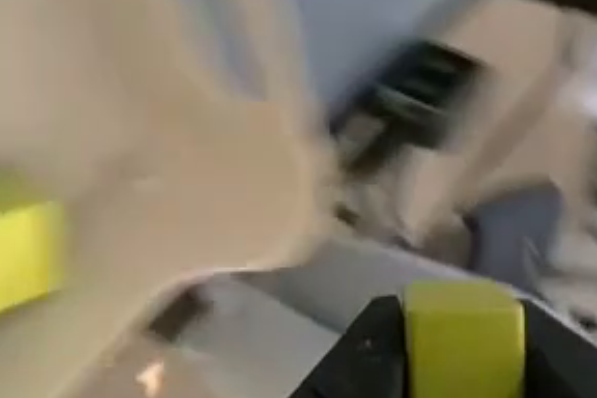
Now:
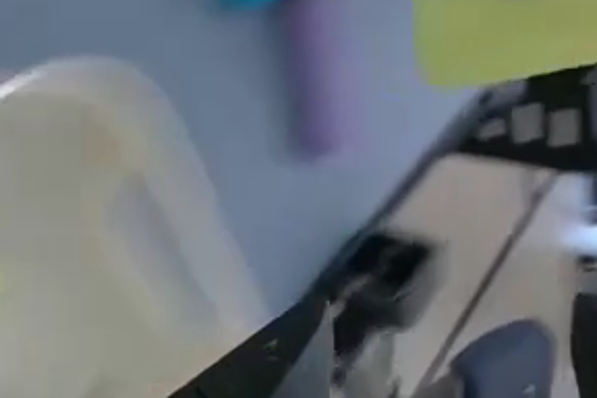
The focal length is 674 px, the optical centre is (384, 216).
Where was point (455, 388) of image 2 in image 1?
[464, 241]
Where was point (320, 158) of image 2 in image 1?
out of view
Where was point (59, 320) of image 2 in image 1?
[73, 74]
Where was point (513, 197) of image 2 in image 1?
[546, 55]
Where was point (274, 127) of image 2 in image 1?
out of view
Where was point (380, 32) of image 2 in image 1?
out of view
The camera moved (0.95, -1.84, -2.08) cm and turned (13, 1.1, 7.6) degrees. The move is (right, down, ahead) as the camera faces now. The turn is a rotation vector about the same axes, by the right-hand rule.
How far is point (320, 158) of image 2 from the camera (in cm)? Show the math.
In image 1: out of view, so can't triangulate
Depth by eye: about 33.3 cm
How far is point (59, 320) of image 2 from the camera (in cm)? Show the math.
In image 1: (73, 74)
Lens distortion: small
Corrected for the turn = (73, 74) rotated by (-13, -1.1, -7.6) degrees = (56, 271)
Shift in y = 271 - 320 = -49 px
Pixels from centre = 271 - 216 = 55 px
Depth = (focal length * move down - pixels from centre * move ahead) / shift = (674 * (-1.84) - 55 * (-2.08)) / (-49) = (-1240.16 - (-114.4)) / (-49) = -1125.76 / (-49) = 23.0 cm
